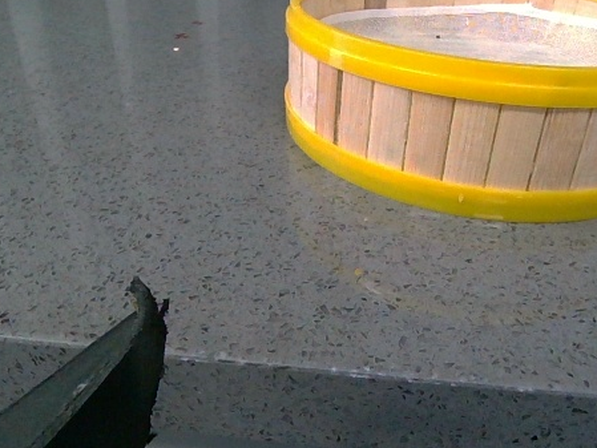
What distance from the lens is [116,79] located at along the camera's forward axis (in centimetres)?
36.9

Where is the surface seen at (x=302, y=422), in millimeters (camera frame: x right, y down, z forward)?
(1, 64, 172)

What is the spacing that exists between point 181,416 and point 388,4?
1.017ft

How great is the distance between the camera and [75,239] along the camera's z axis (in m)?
0.215

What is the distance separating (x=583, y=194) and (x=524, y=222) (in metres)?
0.027

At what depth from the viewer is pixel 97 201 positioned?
9.39 inches

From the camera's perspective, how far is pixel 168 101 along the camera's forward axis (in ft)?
1.103

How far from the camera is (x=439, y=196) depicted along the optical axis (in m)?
0.227

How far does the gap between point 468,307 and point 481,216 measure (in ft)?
0.187

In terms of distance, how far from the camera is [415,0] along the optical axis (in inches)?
14.77

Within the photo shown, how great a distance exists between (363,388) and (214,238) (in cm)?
8.8

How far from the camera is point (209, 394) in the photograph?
0.173 m

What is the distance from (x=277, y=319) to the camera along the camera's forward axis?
17.9 cm

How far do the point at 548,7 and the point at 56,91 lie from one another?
33.6 cm

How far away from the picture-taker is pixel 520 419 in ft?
0.523

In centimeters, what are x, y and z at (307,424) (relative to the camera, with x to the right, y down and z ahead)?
(0.3, 6.5, 17.3)

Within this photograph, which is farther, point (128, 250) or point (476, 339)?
point (128, 250)

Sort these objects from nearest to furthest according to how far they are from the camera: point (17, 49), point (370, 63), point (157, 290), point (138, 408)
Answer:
point (138, 408), point (157, 290), point (370, 63), point (17, 49)

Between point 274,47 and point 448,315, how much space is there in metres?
0.325

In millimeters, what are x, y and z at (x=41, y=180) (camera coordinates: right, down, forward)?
(-119, -21, 254)

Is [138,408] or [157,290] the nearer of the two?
[138,408]

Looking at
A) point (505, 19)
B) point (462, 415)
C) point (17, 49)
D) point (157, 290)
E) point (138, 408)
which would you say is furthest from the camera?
point (17, 49)

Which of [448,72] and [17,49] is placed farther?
[17,49]
